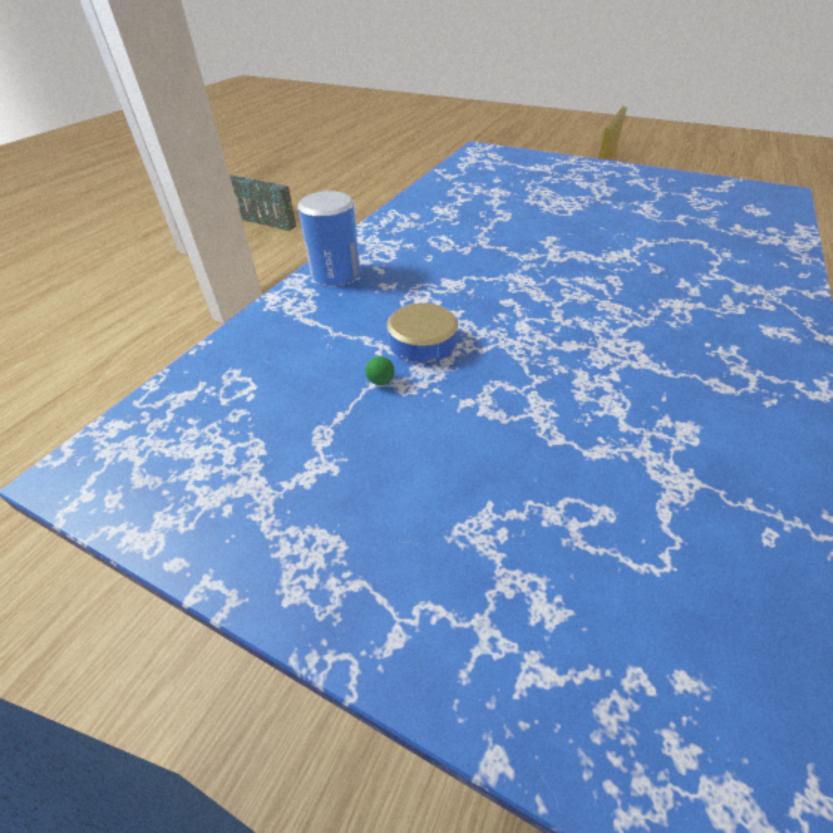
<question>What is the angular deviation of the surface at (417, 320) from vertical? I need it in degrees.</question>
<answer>90</answer>
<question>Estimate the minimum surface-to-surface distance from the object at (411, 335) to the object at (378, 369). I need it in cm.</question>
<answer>2.6</answer>
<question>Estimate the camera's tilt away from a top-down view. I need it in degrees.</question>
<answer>44</answer>
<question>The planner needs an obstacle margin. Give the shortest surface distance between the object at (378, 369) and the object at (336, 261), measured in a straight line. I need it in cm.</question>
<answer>20.0</answer>
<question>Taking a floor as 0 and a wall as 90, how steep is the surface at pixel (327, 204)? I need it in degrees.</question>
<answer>2</answer>
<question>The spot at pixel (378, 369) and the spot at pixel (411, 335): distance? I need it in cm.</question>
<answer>6.3</answer>
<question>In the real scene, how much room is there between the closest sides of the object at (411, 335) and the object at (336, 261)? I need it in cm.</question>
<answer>13.4</answer>
